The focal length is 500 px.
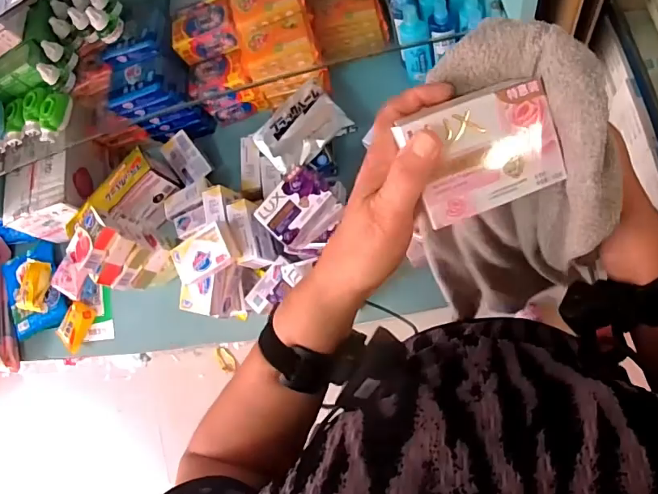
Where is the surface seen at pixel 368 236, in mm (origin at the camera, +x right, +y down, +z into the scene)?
(23, -6, 289)

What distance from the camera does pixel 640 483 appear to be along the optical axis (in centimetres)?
17.9

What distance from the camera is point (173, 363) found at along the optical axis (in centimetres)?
159.2

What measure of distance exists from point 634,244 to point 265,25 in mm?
656

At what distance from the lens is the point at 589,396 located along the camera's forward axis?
22.9cm

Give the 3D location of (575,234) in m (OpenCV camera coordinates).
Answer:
(0.142, -0.005, 0.264)

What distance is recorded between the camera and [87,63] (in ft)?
2.690

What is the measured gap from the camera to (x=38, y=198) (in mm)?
842

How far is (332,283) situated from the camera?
0.311 metres

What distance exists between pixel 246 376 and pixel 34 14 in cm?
72.0

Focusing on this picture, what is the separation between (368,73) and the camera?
0.876 metres

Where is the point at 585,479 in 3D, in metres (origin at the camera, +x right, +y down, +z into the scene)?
(0.117, 0.114, 0.196)

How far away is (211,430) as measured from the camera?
36.9 cm

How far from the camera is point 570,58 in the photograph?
0.237m
